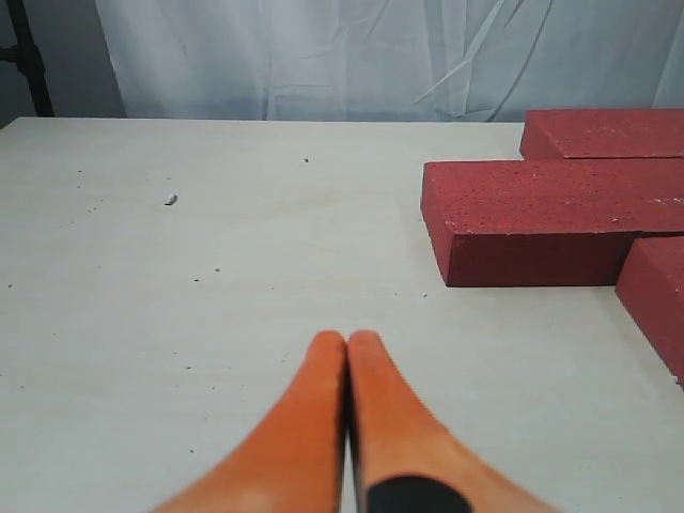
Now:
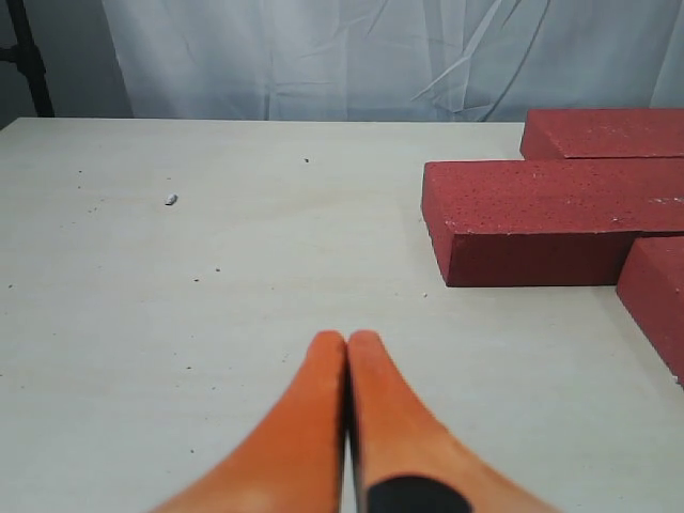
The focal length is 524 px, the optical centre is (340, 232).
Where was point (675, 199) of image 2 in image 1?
[675, 199]
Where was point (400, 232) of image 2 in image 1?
[399, 232]
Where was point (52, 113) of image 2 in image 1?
[52, 113]
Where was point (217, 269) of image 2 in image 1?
[217, 269]
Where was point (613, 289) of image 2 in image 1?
[613, 289]
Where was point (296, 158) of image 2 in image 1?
[296, 158]
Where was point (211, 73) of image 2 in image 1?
[210, 73]
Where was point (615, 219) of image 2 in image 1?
[614, 219]
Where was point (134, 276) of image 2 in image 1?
[133, 275]
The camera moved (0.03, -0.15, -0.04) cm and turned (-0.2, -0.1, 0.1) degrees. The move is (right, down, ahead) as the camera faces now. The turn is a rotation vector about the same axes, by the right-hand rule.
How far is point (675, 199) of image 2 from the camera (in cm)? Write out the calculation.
Match in image 1: (675, 199)
Lens distortion: small
With the camera's turn undone = (675, 199) rotated by (0.2, 0.1, -0.1) degrees = (676, 197)
Parallax in y = 197 - 199 = -2 px, too small to triangulate
Estimated depth ≈ 42.0 cm
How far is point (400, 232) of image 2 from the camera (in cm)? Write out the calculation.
Match in image 1: (399, 232)
Lens distortion: small
With the camera's turn undone = (399, 232) rotated by (0.2, 0.1, -0.1) degrees = (400, 230)
Parallax in y = 230 - 232 = -2 px, too small to triangulate
Estimated depth ≈ 47.0 cm
